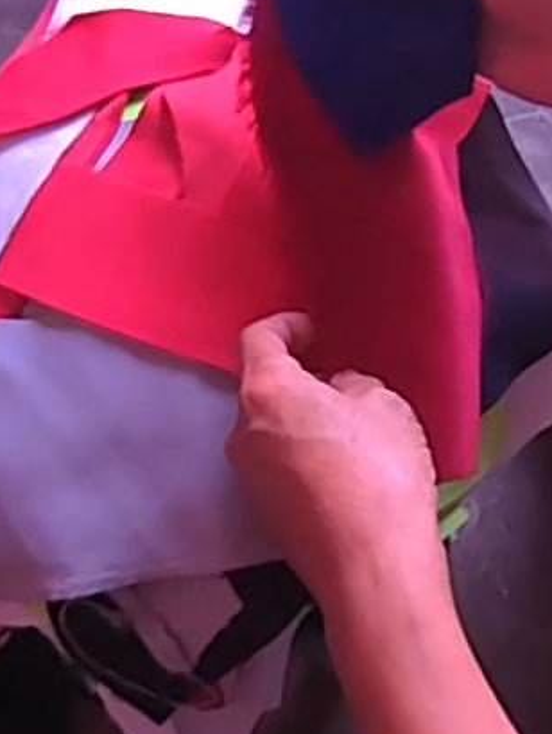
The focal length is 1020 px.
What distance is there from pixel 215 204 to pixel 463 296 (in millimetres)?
119

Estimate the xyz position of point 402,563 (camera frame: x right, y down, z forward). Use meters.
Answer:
(0.039, 0.058, 0.322)

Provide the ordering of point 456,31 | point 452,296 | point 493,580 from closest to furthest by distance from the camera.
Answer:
point 456,31 → point 452,296 → point 493,580

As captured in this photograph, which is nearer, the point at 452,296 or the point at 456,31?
the point at 456,31

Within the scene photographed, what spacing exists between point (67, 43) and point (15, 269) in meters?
0.134

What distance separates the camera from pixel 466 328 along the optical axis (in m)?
0.458

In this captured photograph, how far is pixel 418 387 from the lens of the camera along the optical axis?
0.445 metres

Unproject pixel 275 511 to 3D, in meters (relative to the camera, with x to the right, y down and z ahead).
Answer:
(0.000, 0.047, 0.361)

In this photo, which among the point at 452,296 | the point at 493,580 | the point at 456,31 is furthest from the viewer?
the point at 493,580

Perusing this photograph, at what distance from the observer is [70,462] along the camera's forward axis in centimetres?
44.8

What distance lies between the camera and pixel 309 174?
0.443m

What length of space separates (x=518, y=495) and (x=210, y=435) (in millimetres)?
375

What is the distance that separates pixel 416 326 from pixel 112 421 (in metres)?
0.138

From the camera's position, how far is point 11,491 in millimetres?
451

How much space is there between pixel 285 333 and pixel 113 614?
14.5cm

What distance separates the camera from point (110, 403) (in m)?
0.448

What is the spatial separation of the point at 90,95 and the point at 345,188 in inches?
5.34

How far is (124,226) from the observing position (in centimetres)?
45.7

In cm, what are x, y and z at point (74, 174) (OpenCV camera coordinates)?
(-9.4, -9.0, 47.0)

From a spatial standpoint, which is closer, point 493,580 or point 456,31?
point 456,31

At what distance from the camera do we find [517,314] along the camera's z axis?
0.487m

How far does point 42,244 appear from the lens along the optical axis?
0.464m
